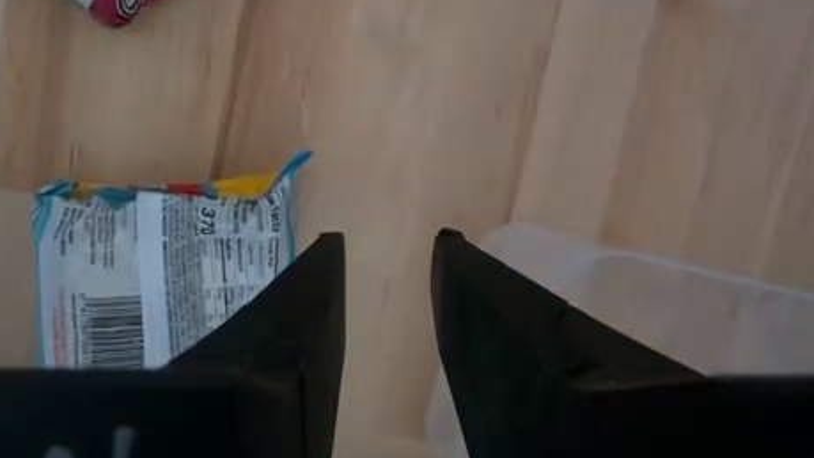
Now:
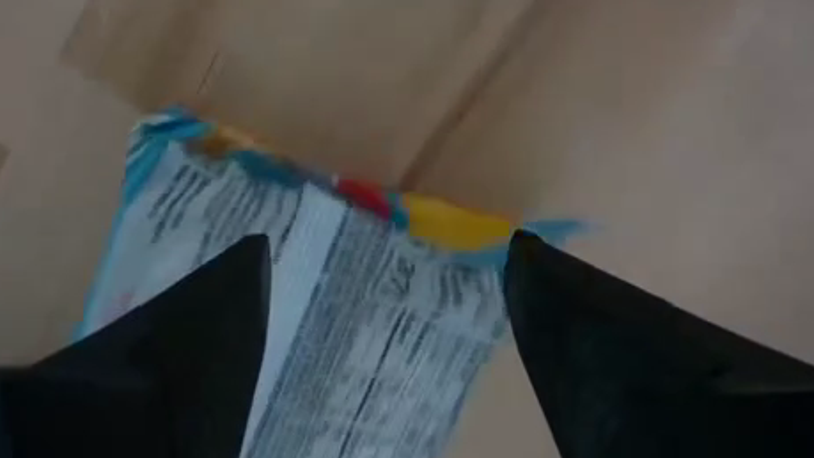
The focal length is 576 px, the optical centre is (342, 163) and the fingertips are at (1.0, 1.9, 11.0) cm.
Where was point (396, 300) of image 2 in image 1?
[211, 233]
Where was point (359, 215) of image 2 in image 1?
[174, 196]
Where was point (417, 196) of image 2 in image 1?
[223, 180]
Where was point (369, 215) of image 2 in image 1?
[180, 193]
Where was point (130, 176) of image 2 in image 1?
[36, 227]
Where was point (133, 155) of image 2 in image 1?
[34, 214]
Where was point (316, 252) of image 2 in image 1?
[156, 226]
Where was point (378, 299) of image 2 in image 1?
[202, 237]
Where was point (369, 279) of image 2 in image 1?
[191, 227]
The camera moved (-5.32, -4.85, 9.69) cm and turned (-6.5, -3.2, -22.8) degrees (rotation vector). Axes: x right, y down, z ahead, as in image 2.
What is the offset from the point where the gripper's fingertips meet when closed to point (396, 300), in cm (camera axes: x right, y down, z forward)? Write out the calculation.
In image 1: (211, 233)
Lens distortion: small
Corrected for the turn = (211, 233) rotated by (6.5, 3.2, 22.8) degrees = (240, 120)
Disparity in y = 120 − 300 = -180 px
Pixels from centre = 120 − 163 = -43 px
Depth = (focal length × move down − pixels from centre × move ahead) / disparity = (576 × (-4.85) − (-43) × 9.69) / (-180) = (-2793.6 − (-416.67)) / (-180) = -2376.93 / (-180) = 13.2 cm
Right of the camera = (x − centre x) × depth / focal length = (396 − 342) × 13.2 / 576 = 1.2 cm
Down from the camera = (y − centre y) × depth / focal length = (300 − 163) × 13.2 / 576 = 3.1 cm
Offset = (right, down, depth) − fingertips = (1.2, 3.1, 13.2) − (1.0, 1.9, 11.0) = (0.2, 1.2, 2.2) cm
If I closed now, would that point be between the fingertips? no
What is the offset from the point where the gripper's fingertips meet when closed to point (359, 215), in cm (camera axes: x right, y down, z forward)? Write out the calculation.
In image 1: (174, 196)
Lens distortion: small
Corrected for the turn = (174, 196) rotated by (6.5, 3.2, 22.8) degrees = (220, 71)
Disparity in y = 71 − 215 = -144 px
Pixels from centre = 71 − 163 = -92 px
Depth = (focal length × move down − pixels from centre × move ahead) / disparity = (576 × (-4.85) − (-92) × 9.69) / (-144) = (-2793.6 − (-891.48)) / (-144) = -1902.12 / (-144) = 13.2 cm
Right of the camera = (x − centre x) × depth / focal length = (359 − 342) × 13.2 / 576 = 0.4 cm
Down from the camera = (y − centre y) × depth / focal length = (215 − 163) × 13.2 / 576 = 1.2 cm
Offset = (right, down, depth) − fingertips = (0.4, 1.2, 13.2) − (1.0, 1.9, 11.0) = (-0.6, -0.7, 2.2) cm
If I closed now, would that point be between the fingertips? no
